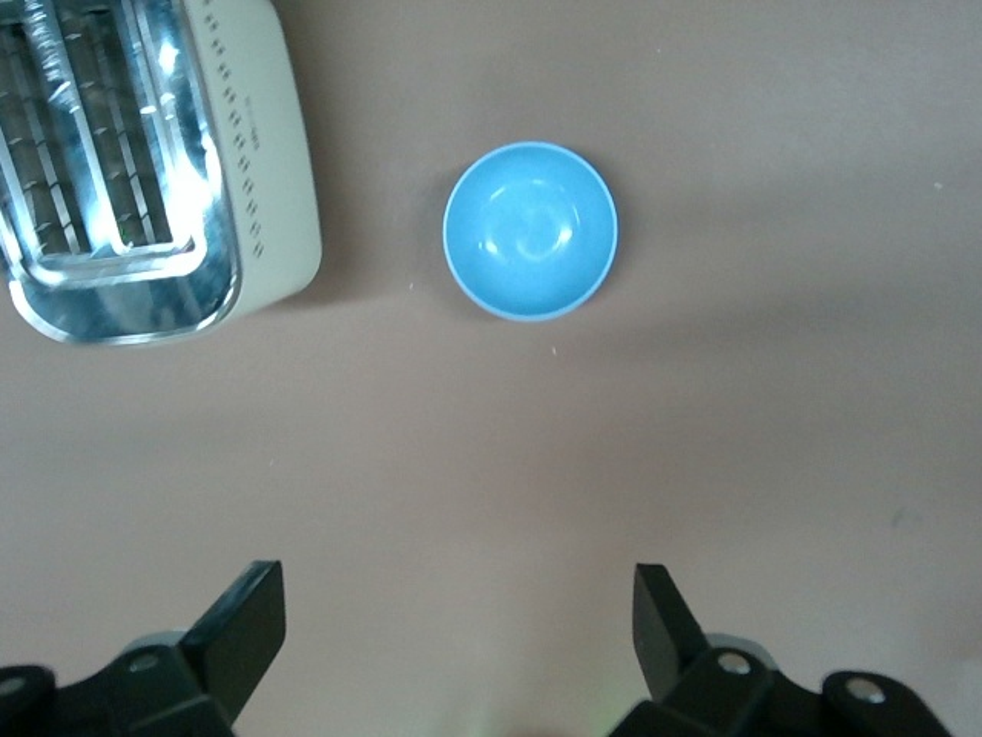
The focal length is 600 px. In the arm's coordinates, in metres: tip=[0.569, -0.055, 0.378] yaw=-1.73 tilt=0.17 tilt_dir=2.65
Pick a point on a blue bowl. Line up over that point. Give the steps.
Blue bowl: pixel (530, 221)
Spot straight below the gripper: (507, 338)
Offset right in the picture ~ 0.021 m
Offset up in the picture ~ 0.102 m
Picture right, in the arm's axes = (cos(yaw), sin(yaw)) = (cos(-1.73), sin(-1.73)) = (-0.159, -0.987)
Picture up, in the arm's axes = (-sin(yaw), cos(yaw)) = (0.987, -0.159)
Move = offset right * picture right + offset up * picture up = 0.021 * (-0.159, -0.987) + 0.102 * (0.987, -0.159) = (0.097, -0.037) m
Target = tip + move = (0.569, -0.055) + (0.097, -0.037) = (0.666, -0.092) m
Distance to move = sqrt(0.097**2 + (-0.037)**2) = 0.104 m
Lined up before moving (within 0.02 m)? 0.104 >= 0.02, so no
